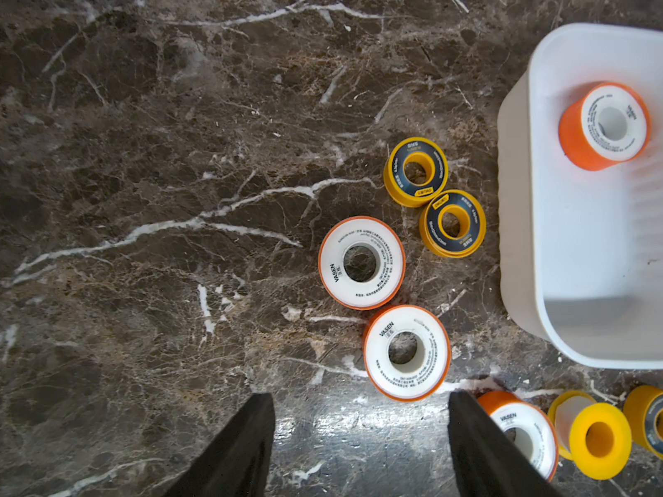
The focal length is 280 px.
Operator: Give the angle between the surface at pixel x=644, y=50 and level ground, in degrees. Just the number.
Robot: 81
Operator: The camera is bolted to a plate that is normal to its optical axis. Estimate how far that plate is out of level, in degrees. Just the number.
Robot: 5
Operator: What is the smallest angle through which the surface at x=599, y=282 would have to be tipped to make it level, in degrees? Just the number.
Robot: 1
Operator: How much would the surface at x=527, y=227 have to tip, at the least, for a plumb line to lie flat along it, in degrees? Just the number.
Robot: 9
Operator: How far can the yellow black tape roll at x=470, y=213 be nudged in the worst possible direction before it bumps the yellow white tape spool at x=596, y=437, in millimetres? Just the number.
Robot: 149
